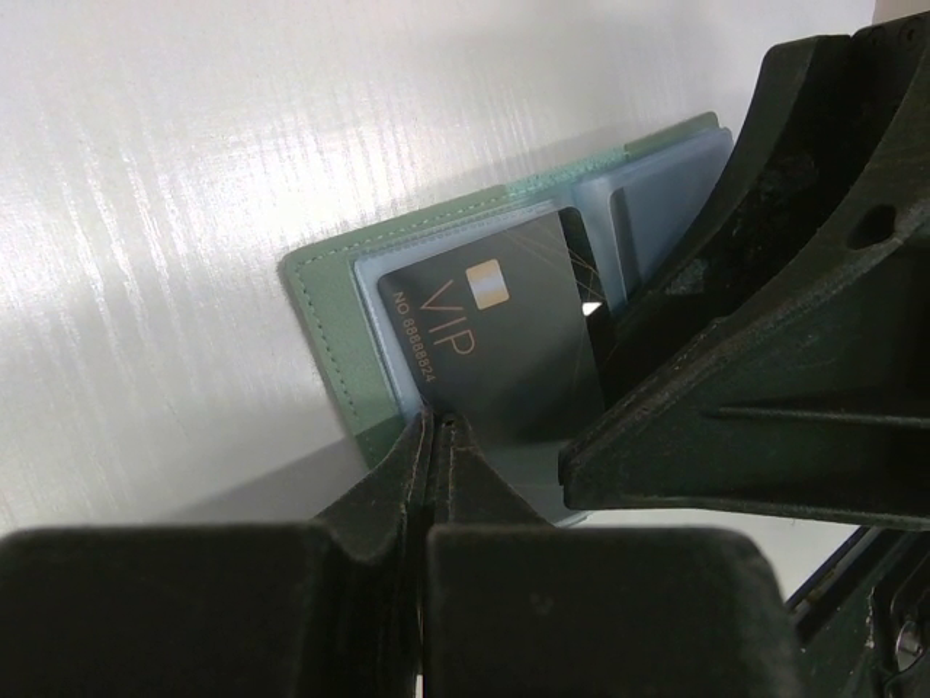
From the lens, the black VIP credit card is about 14.3 centimetres away.
For alignment with the black VIP credit card, the direction of travel is right.
